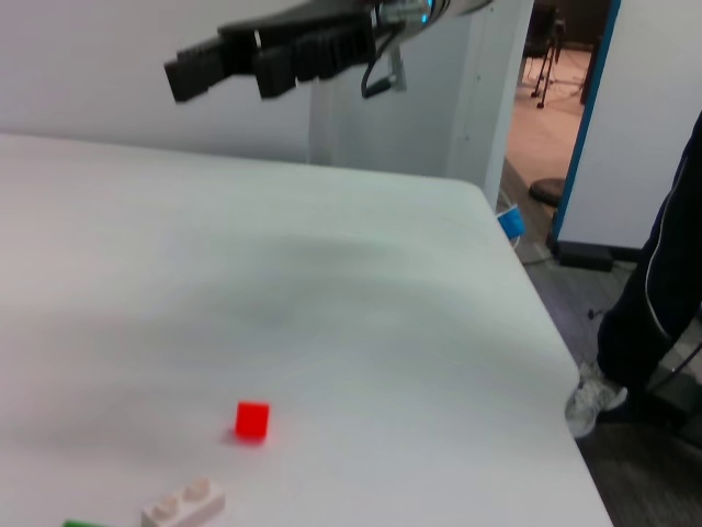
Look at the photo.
Between the red cube and the white brick, the object deeper in the scene is the red cube.
